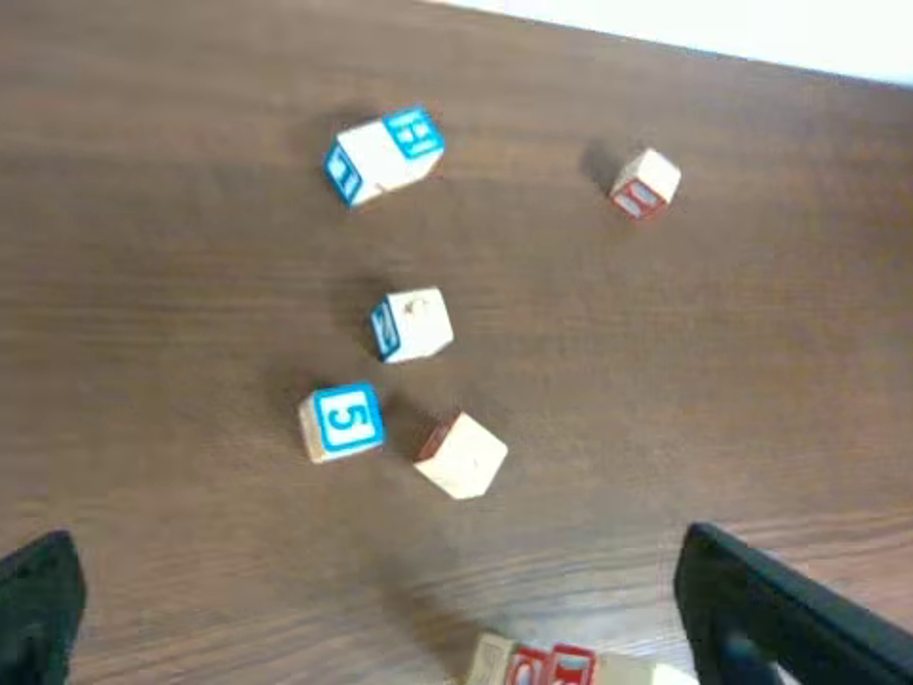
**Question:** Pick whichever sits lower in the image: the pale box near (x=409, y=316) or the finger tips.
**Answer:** the finger tips

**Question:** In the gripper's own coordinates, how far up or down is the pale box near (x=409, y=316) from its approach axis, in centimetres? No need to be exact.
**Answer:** down by 6

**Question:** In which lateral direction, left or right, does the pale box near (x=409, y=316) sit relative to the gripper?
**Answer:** right

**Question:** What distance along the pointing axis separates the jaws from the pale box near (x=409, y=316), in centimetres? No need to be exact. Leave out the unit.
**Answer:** 23

